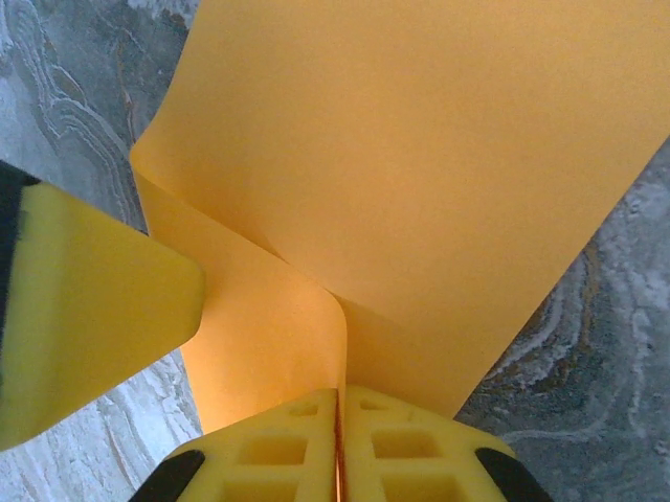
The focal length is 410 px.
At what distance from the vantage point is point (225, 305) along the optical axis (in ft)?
0.331

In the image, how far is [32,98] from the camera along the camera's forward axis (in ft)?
0.409

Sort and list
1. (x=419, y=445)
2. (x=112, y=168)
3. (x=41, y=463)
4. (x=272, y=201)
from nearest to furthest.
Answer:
(x=419, y=445) → (x=272, y=201) → (x=112, y=168) → (x=41, y=463)

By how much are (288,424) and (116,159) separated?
0.289 ft

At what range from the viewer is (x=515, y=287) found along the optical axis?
76 millimetres

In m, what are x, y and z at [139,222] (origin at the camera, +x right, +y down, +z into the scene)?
(-0.055, -0.008, 0.114)

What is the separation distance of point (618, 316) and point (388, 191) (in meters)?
0.047

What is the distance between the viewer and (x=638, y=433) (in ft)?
0.236

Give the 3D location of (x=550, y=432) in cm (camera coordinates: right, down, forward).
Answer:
(4.1, 3.5, 7.8)

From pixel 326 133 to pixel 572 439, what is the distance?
0.254ft

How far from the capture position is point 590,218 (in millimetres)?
71

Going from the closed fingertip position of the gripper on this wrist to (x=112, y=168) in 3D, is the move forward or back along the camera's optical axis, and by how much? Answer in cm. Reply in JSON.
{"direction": "forward", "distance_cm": 2.2}

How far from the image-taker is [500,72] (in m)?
0.073

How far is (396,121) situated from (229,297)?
56 mm

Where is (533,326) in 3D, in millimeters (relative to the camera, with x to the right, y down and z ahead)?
(37, 14, 77)

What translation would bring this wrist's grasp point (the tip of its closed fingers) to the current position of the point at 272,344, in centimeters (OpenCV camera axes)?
(-1.6, -1.3, 0.4)

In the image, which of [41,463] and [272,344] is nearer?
[272,344]

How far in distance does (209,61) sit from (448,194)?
2.55 inches

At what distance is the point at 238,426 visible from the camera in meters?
0.072

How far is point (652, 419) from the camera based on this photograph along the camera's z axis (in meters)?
0.071

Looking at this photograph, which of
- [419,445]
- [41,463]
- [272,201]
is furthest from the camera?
[41,463]

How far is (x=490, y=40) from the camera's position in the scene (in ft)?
0.241

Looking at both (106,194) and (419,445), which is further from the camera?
(106,194)

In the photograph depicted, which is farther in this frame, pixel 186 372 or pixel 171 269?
pixel 186 372

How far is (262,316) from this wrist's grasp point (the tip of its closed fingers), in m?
0.028

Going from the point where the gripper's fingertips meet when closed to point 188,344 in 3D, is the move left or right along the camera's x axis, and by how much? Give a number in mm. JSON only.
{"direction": "left", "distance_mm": 40}

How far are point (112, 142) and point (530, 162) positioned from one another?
4.21 inches
